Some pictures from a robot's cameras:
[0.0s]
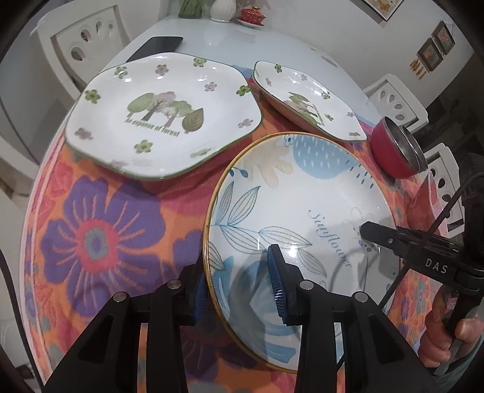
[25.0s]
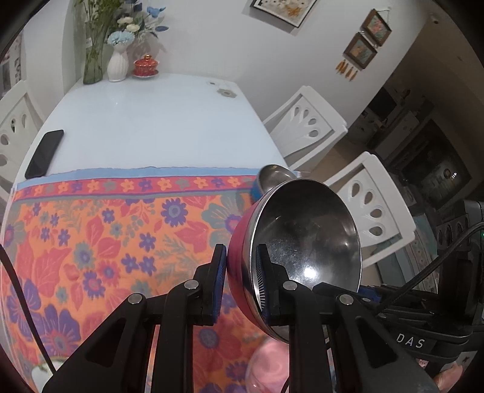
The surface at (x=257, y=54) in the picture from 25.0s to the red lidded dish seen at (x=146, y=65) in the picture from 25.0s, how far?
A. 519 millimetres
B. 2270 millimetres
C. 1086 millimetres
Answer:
A.
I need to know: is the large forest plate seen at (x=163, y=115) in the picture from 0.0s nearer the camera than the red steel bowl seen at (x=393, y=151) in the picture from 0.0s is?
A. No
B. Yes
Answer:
B.
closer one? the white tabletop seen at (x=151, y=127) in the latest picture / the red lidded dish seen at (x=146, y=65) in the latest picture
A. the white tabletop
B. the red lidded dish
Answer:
A.
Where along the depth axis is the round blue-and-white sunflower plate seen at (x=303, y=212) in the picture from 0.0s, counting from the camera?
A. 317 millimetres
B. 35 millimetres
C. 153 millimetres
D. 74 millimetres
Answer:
C.
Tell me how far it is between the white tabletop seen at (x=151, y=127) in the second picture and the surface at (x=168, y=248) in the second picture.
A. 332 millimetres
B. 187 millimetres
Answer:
A.
